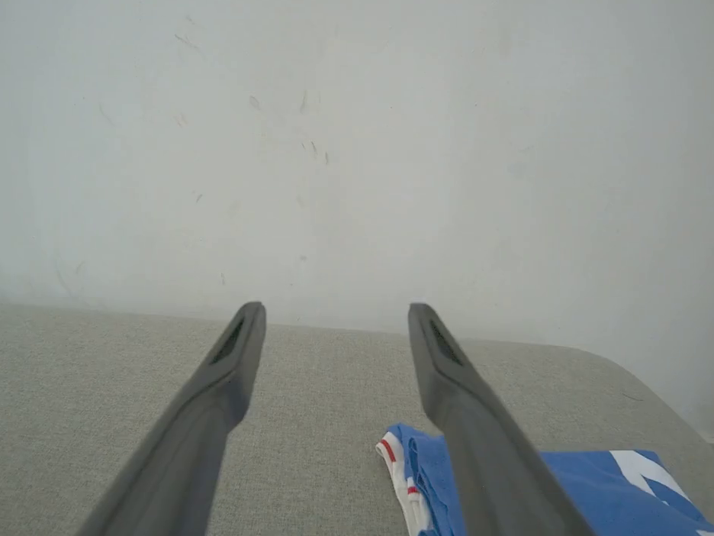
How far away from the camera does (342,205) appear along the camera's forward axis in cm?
54.5

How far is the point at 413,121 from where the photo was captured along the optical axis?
50.6 cm

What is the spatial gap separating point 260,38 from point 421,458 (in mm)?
491

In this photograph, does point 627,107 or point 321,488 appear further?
point 627,107

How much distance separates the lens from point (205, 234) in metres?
0.559

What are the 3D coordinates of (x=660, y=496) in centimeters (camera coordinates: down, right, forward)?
(15.8, 21.1, 24.9)

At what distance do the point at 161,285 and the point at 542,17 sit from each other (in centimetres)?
63.9

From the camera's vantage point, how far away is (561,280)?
59.1 centimetres

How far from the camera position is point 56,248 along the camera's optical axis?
1.856ft

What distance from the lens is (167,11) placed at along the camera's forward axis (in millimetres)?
454

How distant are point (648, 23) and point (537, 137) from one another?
0.577ft

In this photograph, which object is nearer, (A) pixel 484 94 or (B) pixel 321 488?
(B) pixel 321 488

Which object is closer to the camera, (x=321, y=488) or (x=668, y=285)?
(x=321, y=488)

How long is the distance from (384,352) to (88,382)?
0.291 m

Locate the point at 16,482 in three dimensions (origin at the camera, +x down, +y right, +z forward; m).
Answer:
(0.136, -0.217, 0.213)

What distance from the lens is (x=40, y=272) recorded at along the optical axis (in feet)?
1.904

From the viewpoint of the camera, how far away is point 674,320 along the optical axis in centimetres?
62.3

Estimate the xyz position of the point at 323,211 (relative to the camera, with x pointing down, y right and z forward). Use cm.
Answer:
(-8.2, -4.9, 54.8)

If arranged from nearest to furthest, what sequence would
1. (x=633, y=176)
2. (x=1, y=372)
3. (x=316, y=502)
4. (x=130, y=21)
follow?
(x=316, y=502), (x=1, y=372), (x=130, y=21), (x=633, y=176)

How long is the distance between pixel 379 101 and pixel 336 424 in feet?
1.300

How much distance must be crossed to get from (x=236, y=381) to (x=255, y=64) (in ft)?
1.629

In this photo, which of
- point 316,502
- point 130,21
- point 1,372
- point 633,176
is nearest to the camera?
point 316,502

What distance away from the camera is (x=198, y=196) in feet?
1.763
